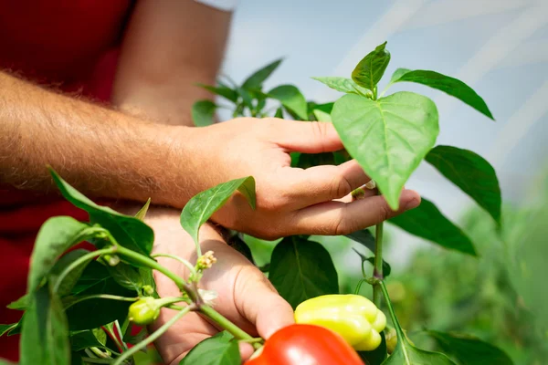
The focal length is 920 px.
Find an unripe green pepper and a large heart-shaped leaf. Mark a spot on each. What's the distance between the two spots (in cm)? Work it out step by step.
Unripe green pepper: pixel (345, 318), depth ≈ 68.9 cm
Large heart-shaped leaf: pixel (387, 136), depth ≈ 65.0 cm
Offset in the image plane ≈ 13.8 cm
Depth offset = 68.9 − 65.0 = 3.9 cm
Straight-line distance = √(offset in the image plane² + depth offset²) = √(13.8² + 3.9²) = 14.3 cm
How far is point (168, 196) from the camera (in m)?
0.924
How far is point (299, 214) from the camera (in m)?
0.798
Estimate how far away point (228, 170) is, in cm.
81.2
